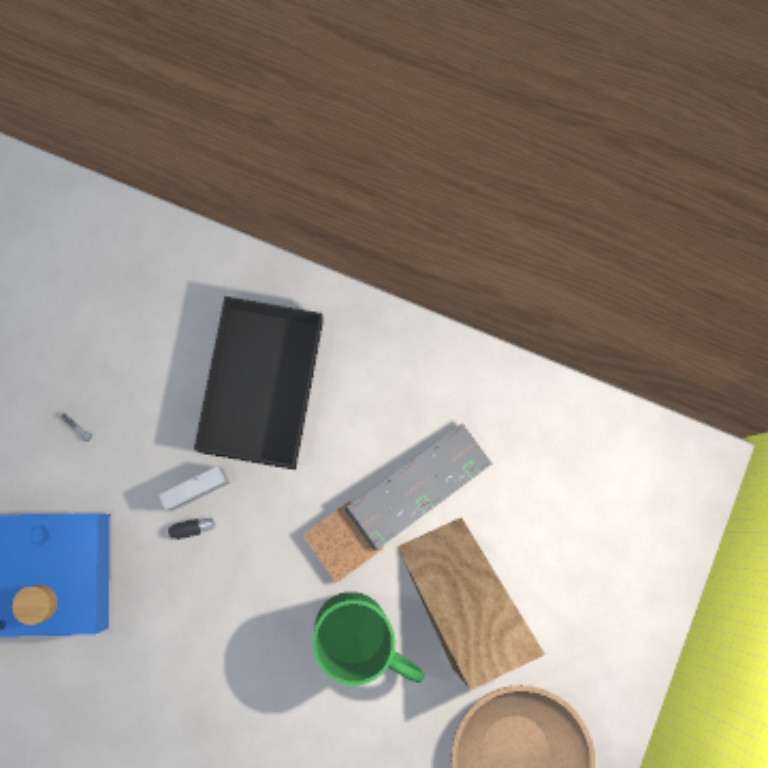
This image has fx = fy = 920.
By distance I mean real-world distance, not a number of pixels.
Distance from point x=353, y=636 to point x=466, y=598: 4.6 inches
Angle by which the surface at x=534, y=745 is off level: 1°
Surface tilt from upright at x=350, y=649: 89°
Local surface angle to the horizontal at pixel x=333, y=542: 0°
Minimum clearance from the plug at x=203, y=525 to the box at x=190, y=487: 0.5 inches
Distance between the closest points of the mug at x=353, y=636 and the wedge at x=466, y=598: 1.1 inches
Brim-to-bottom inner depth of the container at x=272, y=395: 1.7 inches
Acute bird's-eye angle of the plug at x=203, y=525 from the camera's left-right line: 13°
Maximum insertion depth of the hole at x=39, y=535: 0.2 inches
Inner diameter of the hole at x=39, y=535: 0.7 inches
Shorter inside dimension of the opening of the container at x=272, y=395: 3.5 inches
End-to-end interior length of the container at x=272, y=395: 5.6 inches
